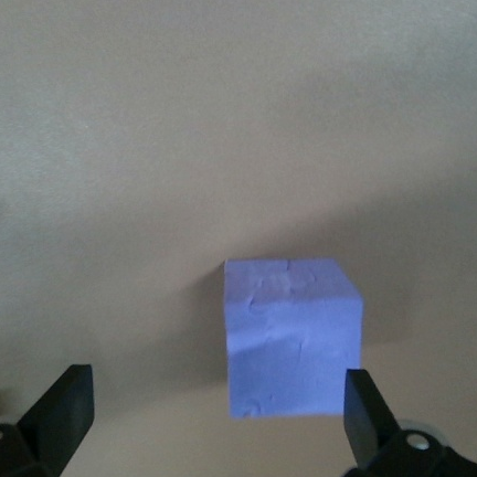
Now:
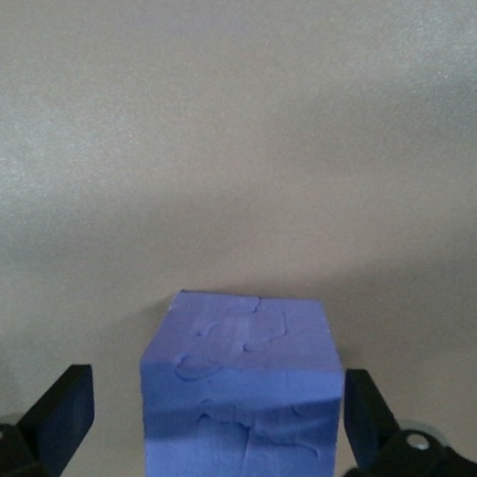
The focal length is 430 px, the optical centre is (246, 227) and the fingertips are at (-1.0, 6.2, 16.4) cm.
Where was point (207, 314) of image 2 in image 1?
[255, 272]
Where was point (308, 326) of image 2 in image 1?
[330, 274]
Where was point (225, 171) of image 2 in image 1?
[245, 148]
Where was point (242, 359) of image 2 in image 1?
[293, 296]
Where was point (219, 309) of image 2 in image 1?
[262, 269]
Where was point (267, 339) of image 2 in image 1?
[304, 283]
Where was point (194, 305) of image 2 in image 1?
[243, 268]
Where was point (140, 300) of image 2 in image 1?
[196, 270]
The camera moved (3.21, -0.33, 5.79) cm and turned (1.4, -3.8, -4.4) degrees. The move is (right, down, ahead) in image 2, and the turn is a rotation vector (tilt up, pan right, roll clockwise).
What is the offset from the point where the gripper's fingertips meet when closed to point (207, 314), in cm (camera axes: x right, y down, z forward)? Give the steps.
In image 1: (255, 272)
Lens distortion: small
With the camera's turn undone = (255, 272) rotated by (-1.4, 3.8, 4.4) degrees = (280, 284)
Disparity in x = 280 − 207 = 73 px
Pixels from centre = 280 − 246 = 34 px
Depth = (focal length × move right − pixels from centre × move ahead) / disparity = (430 × 3.21 − 34 × 5.79) / 73 = (1380.3 − 196.86) / 73 = 1183.44 / 73 = 16.2 cm
Right of the camera = (x − centre x) × depth / focal length = (207 − 246) × 16.2 / 430 = -1.5 cm
Down from the camera = (y − centre y) × depth / focal length = (314 − 227) × 16.2 / 430 = 3.3 cm
From the fingertips = (right, down, depth) − fingertips = (-1.5, 3.3, 16.2) − (-1.0, 6.2, 16.4) = (-0.5, -2.9, -0.2) cm
Would closing now pinch that exact spot? no
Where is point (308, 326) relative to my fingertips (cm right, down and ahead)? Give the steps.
In image 1: (330, 274)
Lens distortion: small
With the camera's turn undone = (330, 274) rotated by (-1.4, 3.8, 4.4) degrees = (356, 293)
Disparity in x = 356 − 308 = 48 px
Pixels from centre = 356 − 246 = 110 px
Depth = (focal length × move right − pixels from centre × move ahead) / disparity = (430 × 3.21 − 110 × 5.79) / 48 = (1380.3 − 636.9) / 48 = 743.4 / 48 = 15.5 cm
Right of the camera = (x − centre x) × depth / focal length = (308 − 246) × 15.5 / 430 = 2.2 cm
Down from the camera = (y − centre y) × depth / focal length = (326 − 227) × 15.5 / 430 = 3.6 cm
From the fingertips = (right, down, depth) − fingertips = (2.2, 3.6, 15.5) − (-1.0, 6.2, 16.4) = (3.2, -2.6, -0.9) cm
Would closing now pinch that exact spot? no
